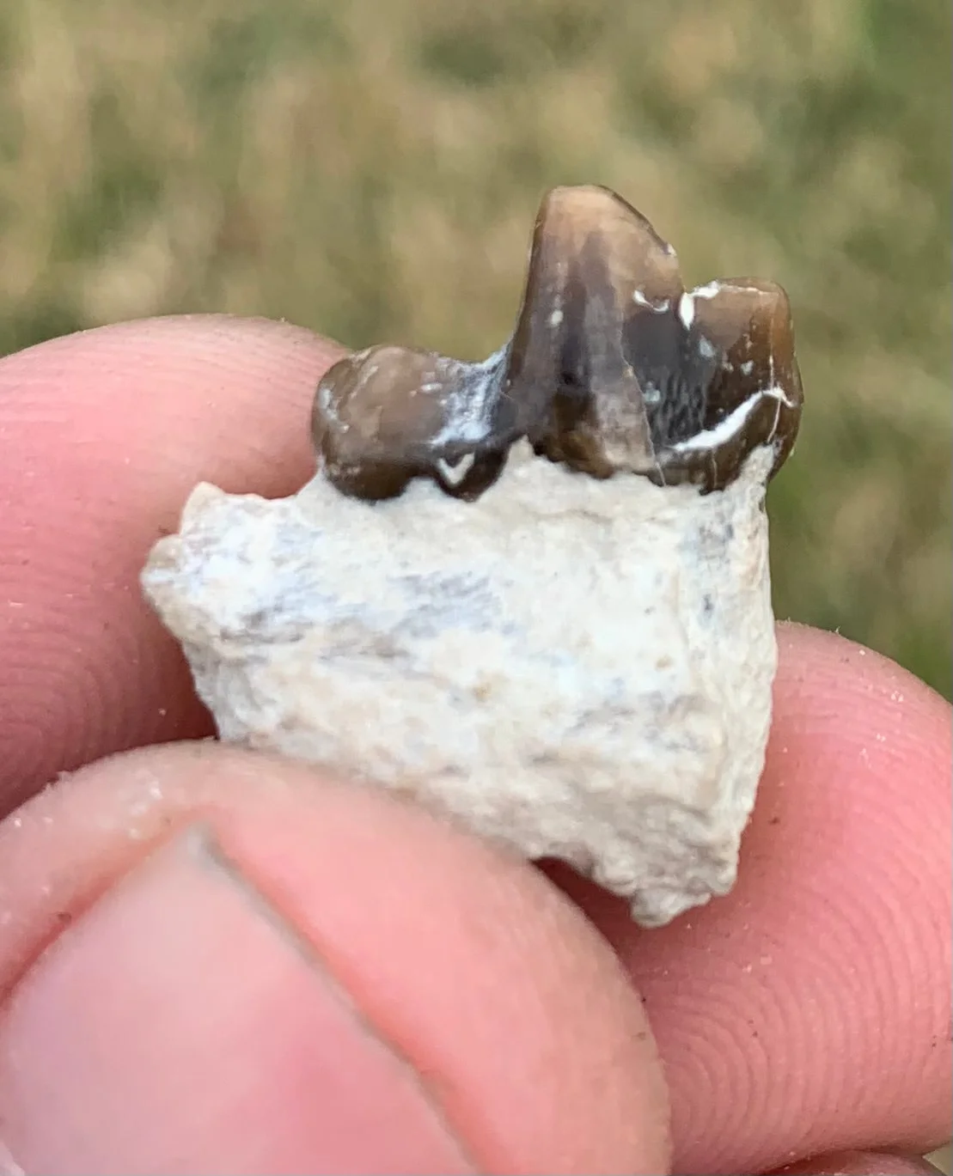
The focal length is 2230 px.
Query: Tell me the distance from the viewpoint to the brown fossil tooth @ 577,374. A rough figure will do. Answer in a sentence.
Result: Measured from the camera, the brown fossil tooth @ 577,374 is 2 in away.
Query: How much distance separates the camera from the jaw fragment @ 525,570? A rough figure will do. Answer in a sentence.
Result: The camera sees the jaw fragment @ 525,570 at a depth of 2 in.
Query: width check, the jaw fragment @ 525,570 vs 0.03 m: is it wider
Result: no
